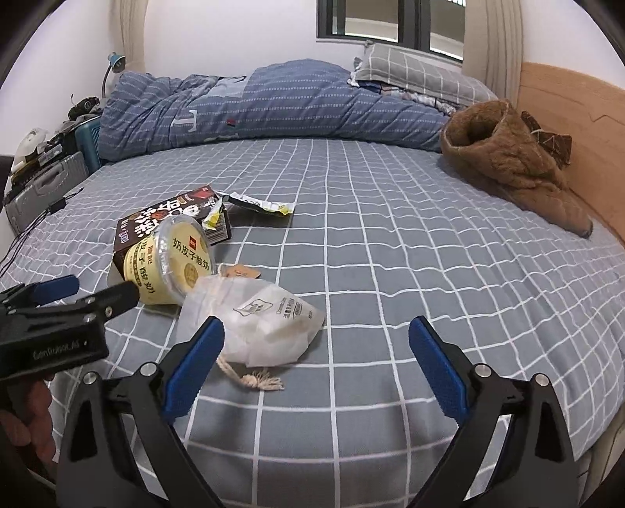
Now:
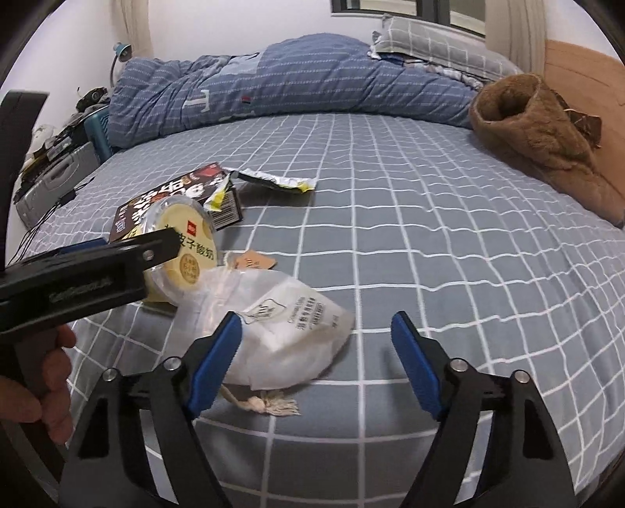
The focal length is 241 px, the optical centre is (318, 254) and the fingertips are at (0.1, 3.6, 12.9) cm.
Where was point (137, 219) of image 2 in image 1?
[140, 233]
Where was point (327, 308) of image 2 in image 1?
[304, 306]
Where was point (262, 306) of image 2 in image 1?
[253, 305]
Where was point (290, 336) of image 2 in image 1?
[278, 323]
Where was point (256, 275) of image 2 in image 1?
[245, 282]
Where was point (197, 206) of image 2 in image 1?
[196, 225]
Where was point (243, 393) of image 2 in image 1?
[241, 370]
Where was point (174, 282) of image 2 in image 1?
[179, 285]
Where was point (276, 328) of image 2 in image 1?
[267, 317]
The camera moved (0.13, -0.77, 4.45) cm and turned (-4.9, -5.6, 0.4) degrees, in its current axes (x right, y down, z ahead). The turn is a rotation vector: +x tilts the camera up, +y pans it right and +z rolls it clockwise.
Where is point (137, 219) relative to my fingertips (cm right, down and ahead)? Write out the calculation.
In image 1: (140, 233)
Lens distortion: large, but it mostly cancels out here
With the camera's turn undone = (140, 233) rotated by (4.9, 5.6, -0.4) degrees = (172, 215)
Parallax in x = 172 - 137 = 35 px
Pixels from centre = 172 - 318 = -146 px
Depth = (focal length * move right - pixels from centre * move ahead) / parallax = (241 * 0.13 - (-146) * 4.45) / 35 = (31.33 - (-649.7)) / 35 = 681.03 / 35 = 19.5 cm
Right of the camera ~ -18.6 cm
Down from the camera ~ -3.6 cm
From the fingertips = (right, down, depth) - fingertips = (-18.6, -3.6, 19.5) - (0.1, 3.6, 12.9) = (-18.7, -7.2, 6.6) cm
If I closed now, would that point be between the fingertips? no
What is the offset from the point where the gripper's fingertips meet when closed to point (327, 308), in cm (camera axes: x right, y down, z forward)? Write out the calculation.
In image 1: (304, 306)
Lens distortion: small
With the camera's turn undone = (304, 306) rotated by (4.9, 5.6, -0.4) degrees = (328, 285)
Parallax in y = 285 - 308 = -23 px
Pixels from centre = 285 - 254 = 31 px
Depth = (focal length * move down - pixels from centre * move ahead) / parallax = (241 * (-0.77) - 31 * 4.45) / (-23) = (-185.57 - 137.95) / (-23) = -323.52 / (-23) = 14.1 cm
Right of the camera = (x - centre x) * depth / focal length = (327 - 318) * 14.1 / 241 = 0.5 cm
Down from the camera = (y - centre y) * depth / focal length = (308 - 254) * 14.1 / 241 = 3.2 cm
From the fingertips = (right, down, depth) - fingertips = (0.5, 3.2, 14.1) - (0.1, 3.6, 12.9) = (0.4, -0.4, 1.2) cm
If I closed now, would that point be between the fingertips? maybe
